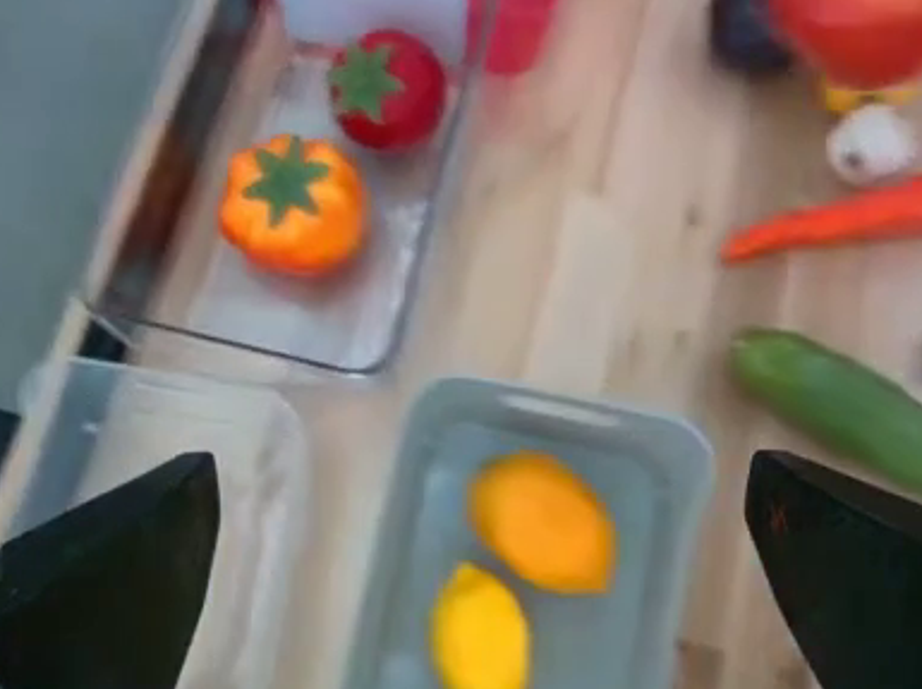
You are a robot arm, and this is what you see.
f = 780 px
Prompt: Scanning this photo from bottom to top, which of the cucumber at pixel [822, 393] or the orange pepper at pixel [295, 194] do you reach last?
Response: the orange pepper

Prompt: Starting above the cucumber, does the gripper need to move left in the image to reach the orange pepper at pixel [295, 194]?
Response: yes

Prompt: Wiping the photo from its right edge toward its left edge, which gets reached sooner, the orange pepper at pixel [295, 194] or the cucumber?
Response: the cucumber

